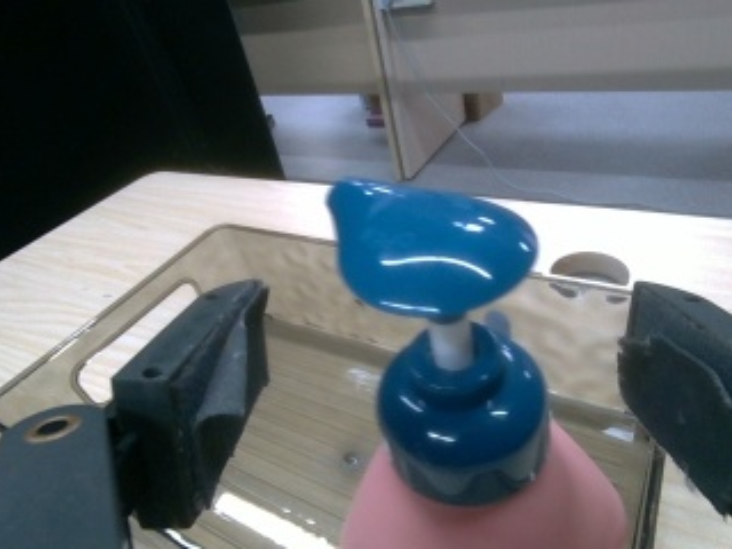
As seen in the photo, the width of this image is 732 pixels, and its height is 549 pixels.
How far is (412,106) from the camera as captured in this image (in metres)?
1.74

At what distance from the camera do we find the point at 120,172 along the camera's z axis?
131.6 centimetres

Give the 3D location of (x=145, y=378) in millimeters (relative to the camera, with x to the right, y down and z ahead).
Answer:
(-29, 14, 67)

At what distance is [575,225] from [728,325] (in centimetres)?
31.3

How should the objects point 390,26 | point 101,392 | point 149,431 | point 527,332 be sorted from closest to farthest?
point 149,431
point 527,332
point 101,392
point 390,26

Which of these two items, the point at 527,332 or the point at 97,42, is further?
the point at 97,42

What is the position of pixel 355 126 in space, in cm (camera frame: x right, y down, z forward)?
(-4.6, -72.1, 243.6)

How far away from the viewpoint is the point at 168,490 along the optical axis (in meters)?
0.07

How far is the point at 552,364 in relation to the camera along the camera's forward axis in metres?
0.25

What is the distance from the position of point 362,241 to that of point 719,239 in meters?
0.33

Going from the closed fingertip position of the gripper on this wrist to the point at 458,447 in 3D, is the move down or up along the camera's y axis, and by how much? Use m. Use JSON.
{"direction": "down", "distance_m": 0.027}

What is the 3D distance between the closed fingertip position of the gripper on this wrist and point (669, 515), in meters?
0.17

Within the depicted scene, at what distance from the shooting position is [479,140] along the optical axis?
6.506ft

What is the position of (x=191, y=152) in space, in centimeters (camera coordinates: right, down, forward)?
(-50.6, -35.7, 148.0)

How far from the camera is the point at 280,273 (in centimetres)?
31.7

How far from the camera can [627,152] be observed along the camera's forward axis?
1678mm

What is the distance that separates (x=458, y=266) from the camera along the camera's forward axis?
81 millimetres

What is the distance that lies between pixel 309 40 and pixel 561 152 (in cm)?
97.6

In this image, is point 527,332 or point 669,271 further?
point 669,271

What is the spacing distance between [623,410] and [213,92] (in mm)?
1408

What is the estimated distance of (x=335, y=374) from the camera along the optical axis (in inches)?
11.80

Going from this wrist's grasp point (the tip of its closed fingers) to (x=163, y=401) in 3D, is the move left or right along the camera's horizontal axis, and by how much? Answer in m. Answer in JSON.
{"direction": "left", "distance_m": 0.043}

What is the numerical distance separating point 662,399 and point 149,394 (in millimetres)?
80

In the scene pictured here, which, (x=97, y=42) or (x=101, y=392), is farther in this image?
(x=97, y=42)

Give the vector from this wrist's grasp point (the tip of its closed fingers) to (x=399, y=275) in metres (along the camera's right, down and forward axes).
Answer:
(-0.010, -0.006, -0.030)

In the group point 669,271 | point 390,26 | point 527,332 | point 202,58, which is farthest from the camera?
point 390,26

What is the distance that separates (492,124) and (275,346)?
1.98m
